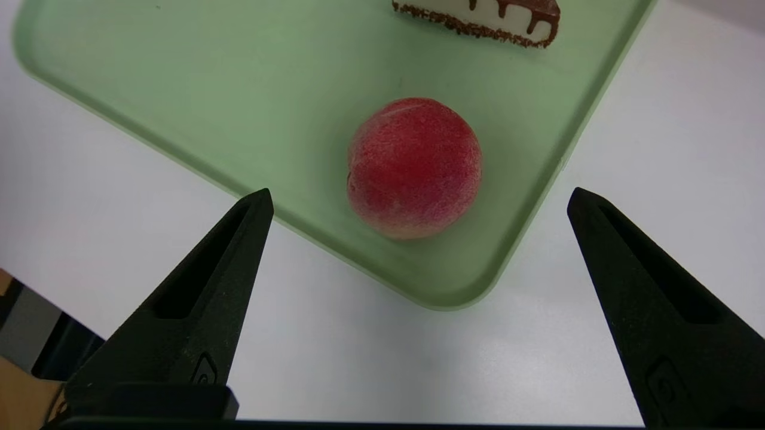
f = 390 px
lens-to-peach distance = 170 millimetres
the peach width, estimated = 65 millimetres
